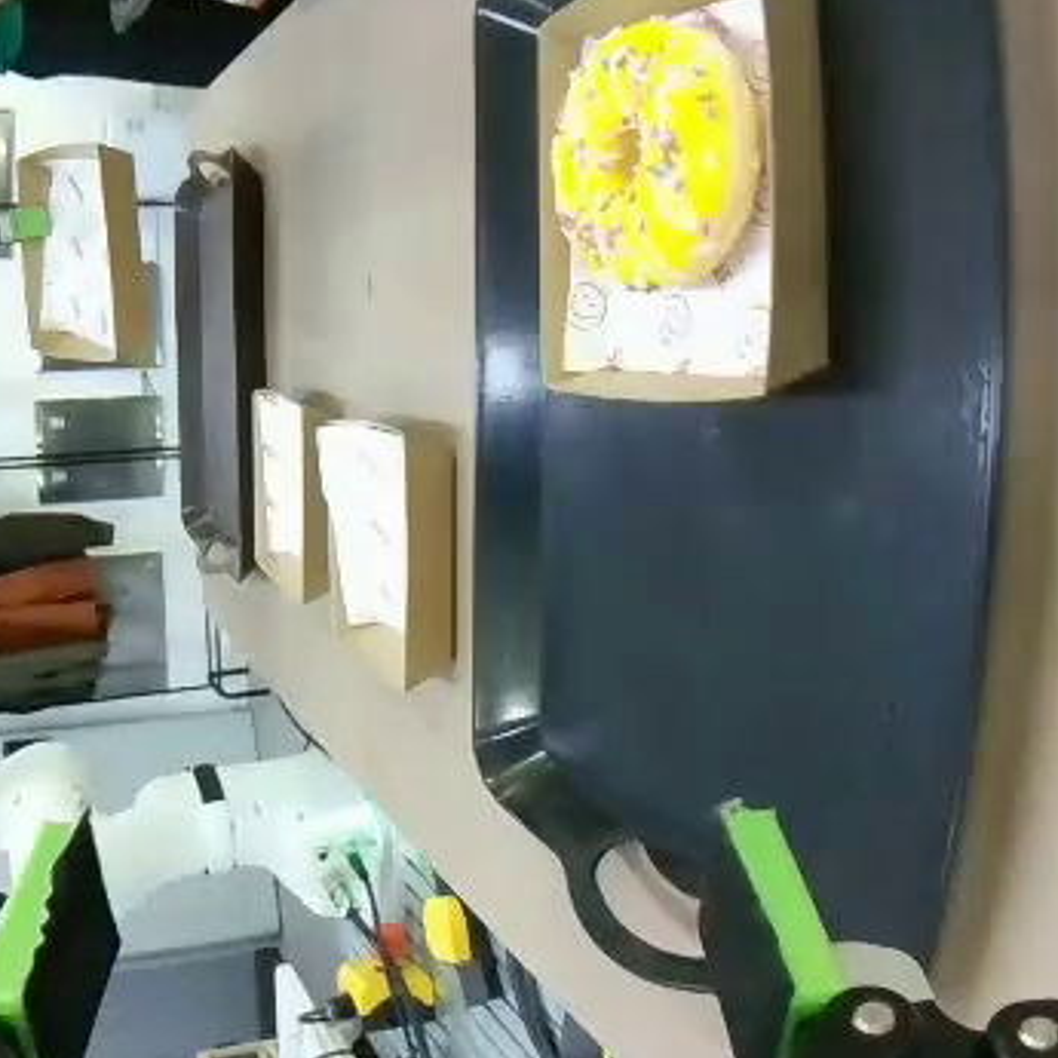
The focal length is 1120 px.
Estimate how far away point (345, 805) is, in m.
1.157
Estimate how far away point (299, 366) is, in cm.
86.3
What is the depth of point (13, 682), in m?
4.222
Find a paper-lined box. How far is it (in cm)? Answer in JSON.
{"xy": [292, 519], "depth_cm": 84.9}
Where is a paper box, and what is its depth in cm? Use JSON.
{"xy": [87, 292], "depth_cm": 71.5}
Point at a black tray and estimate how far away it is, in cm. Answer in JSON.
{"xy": [734, 596], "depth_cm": 37.4}
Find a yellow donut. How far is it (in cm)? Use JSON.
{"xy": [660, 139], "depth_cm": 32.4}
